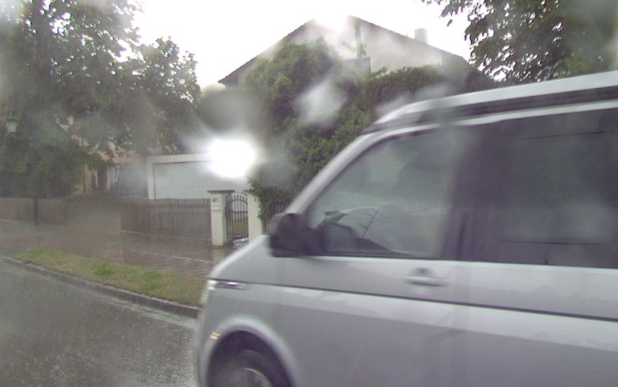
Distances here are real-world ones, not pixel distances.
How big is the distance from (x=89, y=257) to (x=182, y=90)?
20.1 meters

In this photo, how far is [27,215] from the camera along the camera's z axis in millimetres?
27408

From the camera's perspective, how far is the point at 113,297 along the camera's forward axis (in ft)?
32.9

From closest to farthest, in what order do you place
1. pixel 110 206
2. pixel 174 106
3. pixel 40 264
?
1. pixel 40 264
2. pixel 110 206
3. pixel 174 106

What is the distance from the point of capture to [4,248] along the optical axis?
19.0 meters

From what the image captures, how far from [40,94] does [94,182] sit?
21.0 metres

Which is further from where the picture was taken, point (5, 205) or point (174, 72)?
point (174, 72)

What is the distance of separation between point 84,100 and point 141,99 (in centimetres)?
254

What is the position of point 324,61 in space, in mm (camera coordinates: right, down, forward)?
(354, -2836, 13743)

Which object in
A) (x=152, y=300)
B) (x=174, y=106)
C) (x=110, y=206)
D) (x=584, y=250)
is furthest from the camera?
(x=174, y=106)

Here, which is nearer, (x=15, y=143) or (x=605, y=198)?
(x=605, y=198)

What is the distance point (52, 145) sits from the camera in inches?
1165

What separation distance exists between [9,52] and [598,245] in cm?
3256

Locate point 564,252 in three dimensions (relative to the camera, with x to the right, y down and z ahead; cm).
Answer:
(101, 22, 240)

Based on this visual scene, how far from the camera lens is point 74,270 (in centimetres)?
1255

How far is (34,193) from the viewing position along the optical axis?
32293mm

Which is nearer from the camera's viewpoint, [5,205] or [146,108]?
[5,205]

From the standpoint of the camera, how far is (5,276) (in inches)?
501

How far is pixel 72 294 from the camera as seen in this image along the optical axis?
418 inches

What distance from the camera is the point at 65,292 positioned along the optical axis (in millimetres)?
10718

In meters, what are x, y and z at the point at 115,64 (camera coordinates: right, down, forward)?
(-9.16, -5.95, 30.56)

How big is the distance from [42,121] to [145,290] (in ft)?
77.5

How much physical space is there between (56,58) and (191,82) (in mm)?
6376
